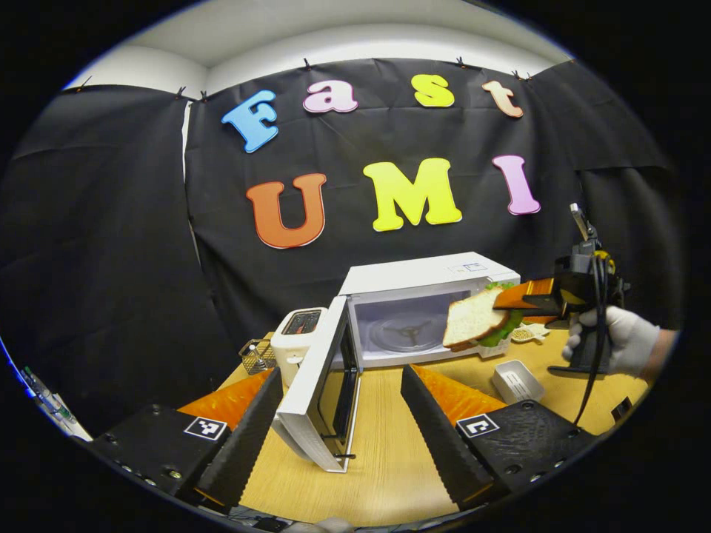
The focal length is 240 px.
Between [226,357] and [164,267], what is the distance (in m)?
0.486

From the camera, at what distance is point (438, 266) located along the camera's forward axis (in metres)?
0.583

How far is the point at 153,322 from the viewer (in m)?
0.564

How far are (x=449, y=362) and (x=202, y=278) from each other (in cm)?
89.5

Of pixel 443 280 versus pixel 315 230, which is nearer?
pixel 443 280

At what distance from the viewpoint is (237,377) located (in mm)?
514

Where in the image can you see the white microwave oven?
(426, 296)

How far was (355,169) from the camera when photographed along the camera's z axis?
80.0 cm

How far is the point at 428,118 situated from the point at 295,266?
0.851 meters

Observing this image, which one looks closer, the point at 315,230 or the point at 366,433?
the point at 366,433

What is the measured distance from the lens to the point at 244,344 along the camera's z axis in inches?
33.66

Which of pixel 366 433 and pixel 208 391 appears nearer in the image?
pixel 366 433

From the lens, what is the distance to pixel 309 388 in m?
0.202

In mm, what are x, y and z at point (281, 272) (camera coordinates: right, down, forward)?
(-267, 22, 820)

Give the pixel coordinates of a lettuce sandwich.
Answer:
[478, 320]

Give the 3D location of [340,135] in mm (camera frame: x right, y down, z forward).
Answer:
(-52, -563, 770)

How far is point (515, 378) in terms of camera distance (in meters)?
0.375

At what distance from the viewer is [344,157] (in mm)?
789

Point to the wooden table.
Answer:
(378, 459)

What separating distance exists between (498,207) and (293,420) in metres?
0.972
